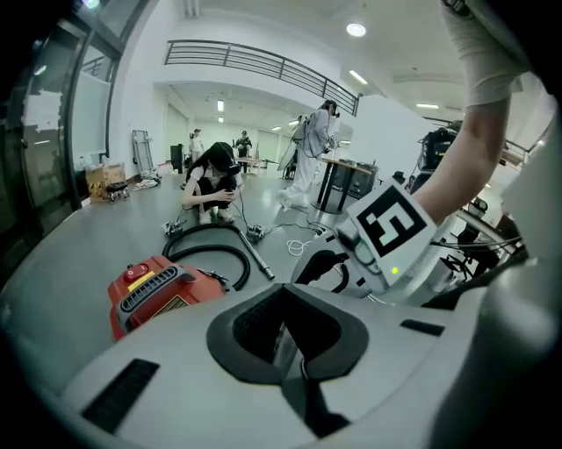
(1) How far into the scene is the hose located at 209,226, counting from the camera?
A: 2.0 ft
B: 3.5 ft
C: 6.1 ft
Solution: B
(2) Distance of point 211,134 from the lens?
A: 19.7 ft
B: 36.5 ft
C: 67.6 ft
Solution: A
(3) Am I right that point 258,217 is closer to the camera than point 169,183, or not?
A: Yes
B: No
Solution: A
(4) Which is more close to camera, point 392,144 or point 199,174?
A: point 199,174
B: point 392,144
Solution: A
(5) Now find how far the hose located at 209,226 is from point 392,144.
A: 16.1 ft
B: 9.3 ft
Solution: A
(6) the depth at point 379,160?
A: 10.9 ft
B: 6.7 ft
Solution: A
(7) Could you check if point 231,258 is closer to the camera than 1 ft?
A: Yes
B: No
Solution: B
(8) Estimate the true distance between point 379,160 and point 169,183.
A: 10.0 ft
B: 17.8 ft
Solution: B
